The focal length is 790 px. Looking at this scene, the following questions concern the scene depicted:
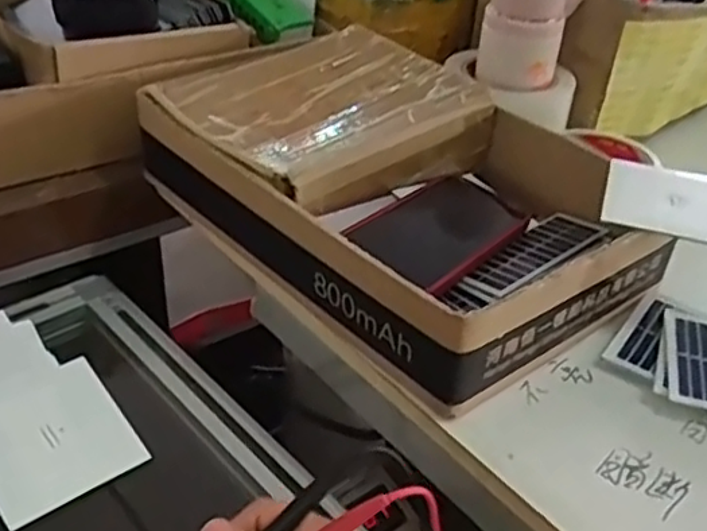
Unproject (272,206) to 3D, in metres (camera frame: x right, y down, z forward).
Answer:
(-0.052, -0.038, 0.516)

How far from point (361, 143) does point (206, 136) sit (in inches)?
4.35

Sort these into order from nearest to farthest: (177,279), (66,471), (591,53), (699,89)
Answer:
(66,471) → (591,53) → (699,89) → (177,279)

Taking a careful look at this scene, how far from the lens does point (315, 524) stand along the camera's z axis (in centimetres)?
38.6

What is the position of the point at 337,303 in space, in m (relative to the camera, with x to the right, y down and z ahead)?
(-0.010, 0.024, 0.499)

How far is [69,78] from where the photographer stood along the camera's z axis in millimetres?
628

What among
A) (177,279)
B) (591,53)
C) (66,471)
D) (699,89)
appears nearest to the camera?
(66,471)

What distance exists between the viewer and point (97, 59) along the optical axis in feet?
2.085

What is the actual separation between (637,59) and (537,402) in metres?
0.366

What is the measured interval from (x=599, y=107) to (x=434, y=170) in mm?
190

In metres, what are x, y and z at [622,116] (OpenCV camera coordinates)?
(0.247, -0.136, 0.726)

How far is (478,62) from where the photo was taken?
0.696m

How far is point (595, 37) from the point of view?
2.270ft

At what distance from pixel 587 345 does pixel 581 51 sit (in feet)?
1.021

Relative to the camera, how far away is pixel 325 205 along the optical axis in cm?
56.8

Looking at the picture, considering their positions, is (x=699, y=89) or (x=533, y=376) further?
(x=699, y=89)

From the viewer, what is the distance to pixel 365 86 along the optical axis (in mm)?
655

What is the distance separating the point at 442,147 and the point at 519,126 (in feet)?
0.204

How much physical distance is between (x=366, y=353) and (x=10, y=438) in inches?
8.95

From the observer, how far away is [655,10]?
0.671 meters

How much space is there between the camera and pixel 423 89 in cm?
64.4

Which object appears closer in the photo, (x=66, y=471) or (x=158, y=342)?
(x=66, y=471)
